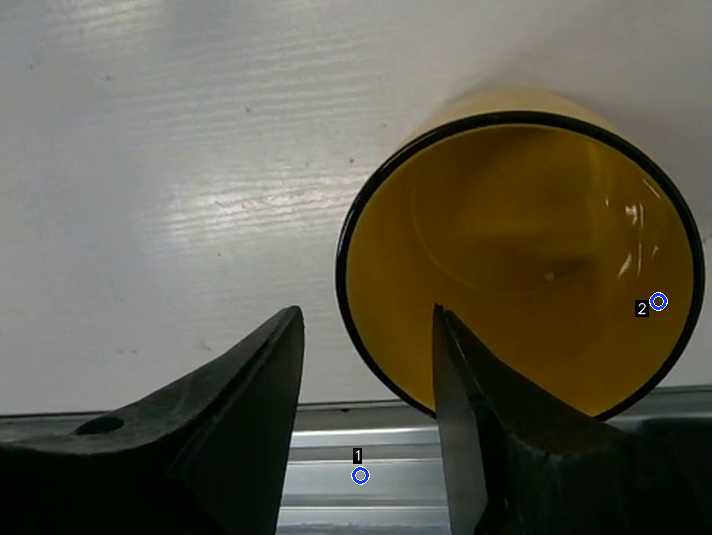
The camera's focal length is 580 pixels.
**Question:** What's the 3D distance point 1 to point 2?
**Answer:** 7.1 in

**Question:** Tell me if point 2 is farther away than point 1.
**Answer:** no

